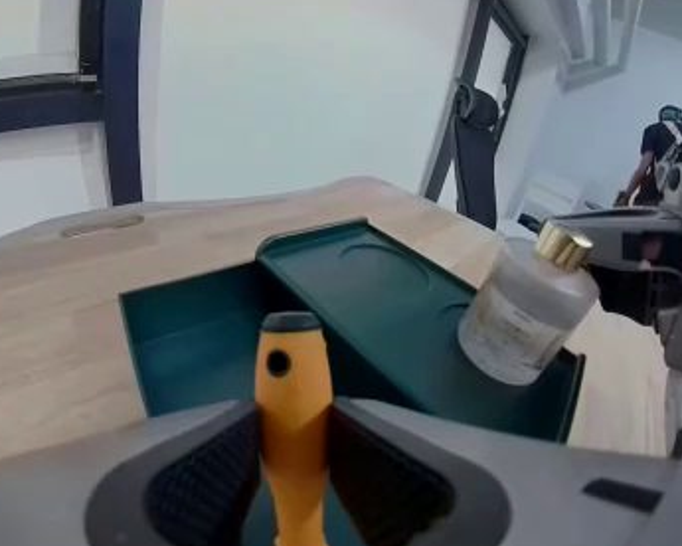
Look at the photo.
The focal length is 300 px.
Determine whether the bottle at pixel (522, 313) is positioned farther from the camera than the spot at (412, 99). no
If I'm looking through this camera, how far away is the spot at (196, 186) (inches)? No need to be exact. Roughly 30 in.
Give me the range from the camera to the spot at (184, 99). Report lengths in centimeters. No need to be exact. 61 cm.
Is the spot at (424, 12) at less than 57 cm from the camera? no
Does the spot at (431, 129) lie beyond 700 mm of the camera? yes
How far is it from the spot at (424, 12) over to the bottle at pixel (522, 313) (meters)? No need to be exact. I get 1.48 m.
